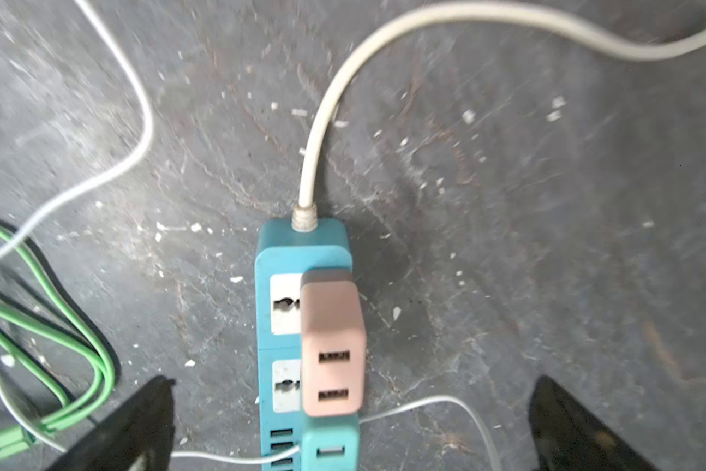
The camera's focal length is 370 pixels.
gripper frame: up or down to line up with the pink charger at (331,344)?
In the gripper's own frame, the vertical direction toward the pink charger at (331,344) is down.

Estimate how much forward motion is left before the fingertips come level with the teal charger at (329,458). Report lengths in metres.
Looks like 0.031 metres.

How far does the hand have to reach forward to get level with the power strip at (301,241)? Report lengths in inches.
Around 3.5 inches forward.

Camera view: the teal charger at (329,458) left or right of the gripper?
Easy: left.

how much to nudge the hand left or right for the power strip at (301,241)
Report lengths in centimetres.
Should be 2.9 centimetres left.

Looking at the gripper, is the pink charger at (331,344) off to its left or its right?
For the pink charger at (331,344), it's left.

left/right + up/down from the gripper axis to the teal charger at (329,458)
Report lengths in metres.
It's 0.013 metres left and 0.084 metres down in the gripper's frame.

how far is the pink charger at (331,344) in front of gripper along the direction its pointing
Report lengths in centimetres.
About 4.0 centimetres, forward only.

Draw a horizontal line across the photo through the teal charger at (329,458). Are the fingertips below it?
No.

